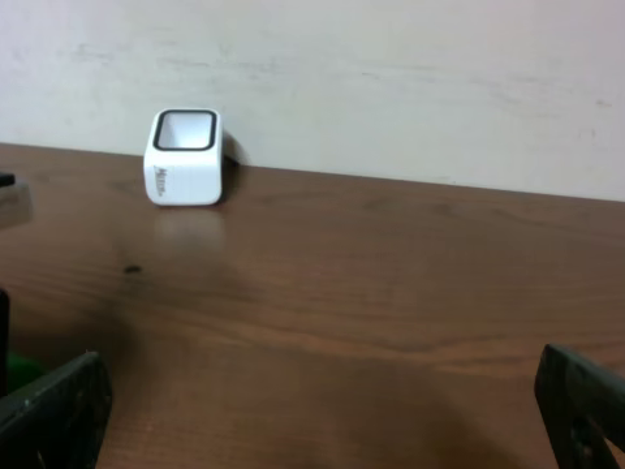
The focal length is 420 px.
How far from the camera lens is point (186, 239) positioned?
44.4 cm

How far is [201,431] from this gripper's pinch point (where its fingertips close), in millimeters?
199

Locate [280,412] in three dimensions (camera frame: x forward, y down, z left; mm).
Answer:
(273, 115, 21)

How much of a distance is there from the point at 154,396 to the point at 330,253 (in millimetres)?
214

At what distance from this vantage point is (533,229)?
48.8 cm

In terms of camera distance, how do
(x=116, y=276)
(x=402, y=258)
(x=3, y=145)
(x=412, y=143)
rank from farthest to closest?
1. (x=3, y=145)
2. (x=412, y=143)
3. (x=402, y=258)
4. (x=116, y=276)

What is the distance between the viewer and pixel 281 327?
33.9cm

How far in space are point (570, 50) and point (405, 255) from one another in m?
0.31

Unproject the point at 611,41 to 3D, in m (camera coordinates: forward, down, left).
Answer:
(0.469, -0.219, -0.338)

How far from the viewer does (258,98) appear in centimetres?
56.1

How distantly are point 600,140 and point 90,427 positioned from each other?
62.1 cm

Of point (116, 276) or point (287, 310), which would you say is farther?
point (116, 276)

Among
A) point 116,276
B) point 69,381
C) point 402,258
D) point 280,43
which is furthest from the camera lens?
point 280,43

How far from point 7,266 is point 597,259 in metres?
0.59

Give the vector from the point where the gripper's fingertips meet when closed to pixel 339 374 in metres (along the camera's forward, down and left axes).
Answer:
(0.207, 0.065, -0.018)

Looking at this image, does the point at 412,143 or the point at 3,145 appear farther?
the point at 3,145

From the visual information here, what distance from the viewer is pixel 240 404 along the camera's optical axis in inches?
10.94

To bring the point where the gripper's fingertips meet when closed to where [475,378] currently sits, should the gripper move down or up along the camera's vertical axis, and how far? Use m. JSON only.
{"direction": "down", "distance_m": 0.069}

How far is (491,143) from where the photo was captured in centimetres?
54.8

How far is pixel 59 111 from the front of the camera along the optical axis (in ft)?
2.01

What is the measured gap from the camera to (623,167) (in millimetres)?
538

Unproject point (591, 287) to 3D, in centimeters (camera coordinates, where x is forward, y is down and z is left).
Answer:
(39.9, 5.0, -26.7)

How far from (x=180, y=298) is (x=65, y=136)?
42.1 centimetres

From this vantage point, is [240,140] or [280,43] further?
[240,140]

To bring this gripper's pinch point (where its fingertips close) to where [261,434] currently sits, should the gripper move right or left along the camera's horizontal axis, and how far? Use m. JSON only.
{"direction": "left", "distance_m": 0.032}

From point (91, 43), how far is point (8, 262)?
0.32m

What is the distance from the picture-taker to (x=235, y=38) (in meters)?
0.53
